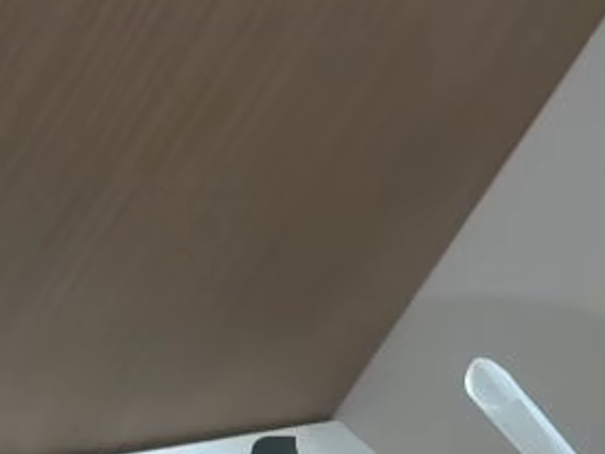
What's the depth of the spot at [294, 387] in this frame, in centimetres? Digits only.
73.8
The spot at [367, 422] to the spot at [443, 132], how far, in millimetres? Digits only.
321
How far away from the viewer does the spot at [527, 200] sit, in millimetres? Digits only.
776
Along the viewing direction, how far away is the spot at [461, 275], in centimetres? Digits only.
80.2
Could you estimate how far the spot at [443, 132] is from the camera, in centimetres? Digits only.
65.8
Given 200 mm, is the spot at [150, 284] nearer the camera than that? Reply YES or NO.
NO
